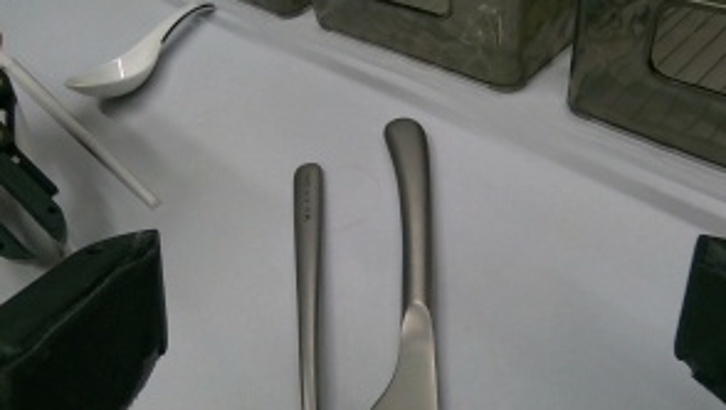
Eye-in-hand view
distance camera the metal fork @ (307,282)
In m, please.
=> 0.203 meters
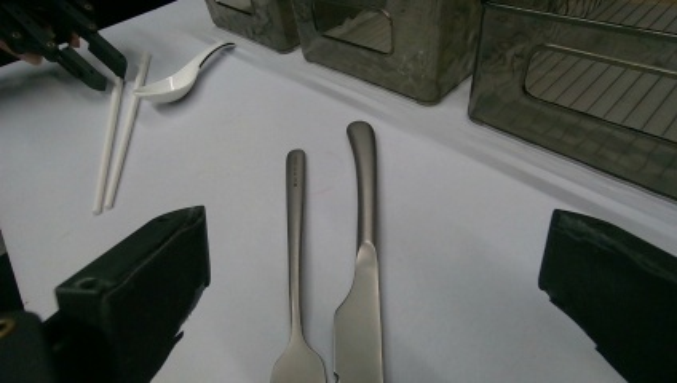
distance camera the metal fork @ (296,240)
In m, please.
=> 0.192 meters
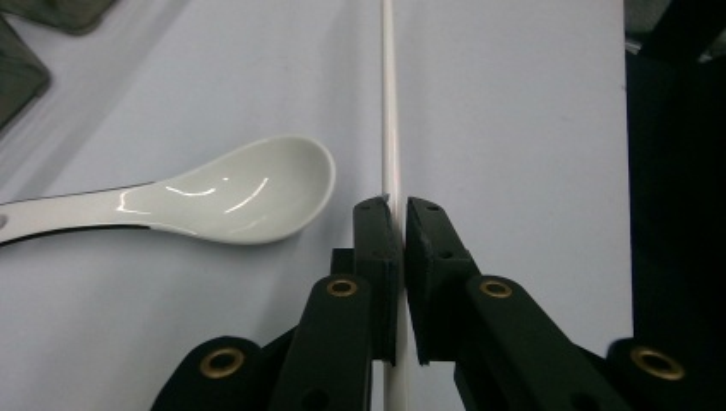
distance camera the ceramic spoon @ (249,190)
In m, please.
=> 0.144 meters
